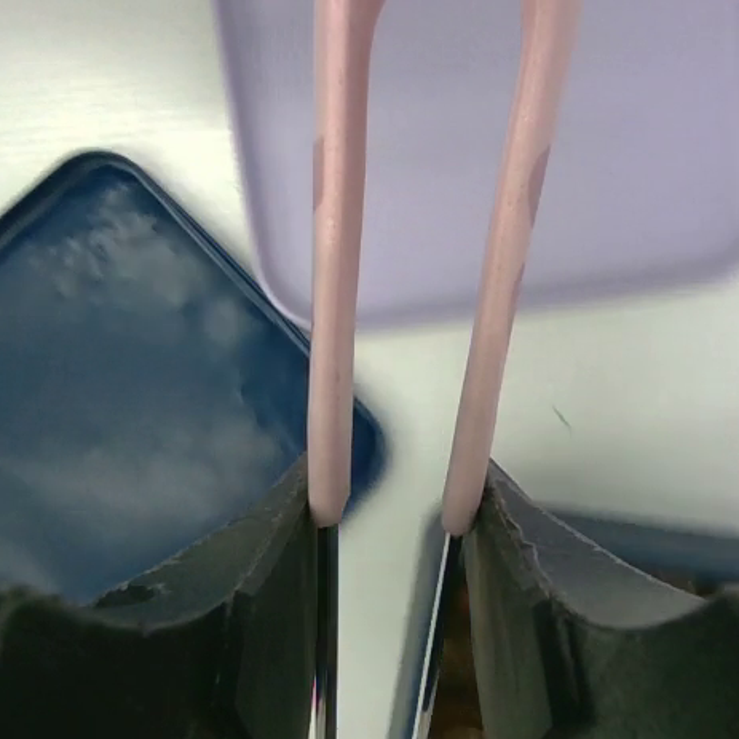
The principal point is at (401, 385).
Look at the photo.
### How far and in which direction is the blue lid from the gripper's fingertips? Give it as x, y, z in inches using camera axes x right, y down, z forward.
(-5.8, 0.0, 5.8)

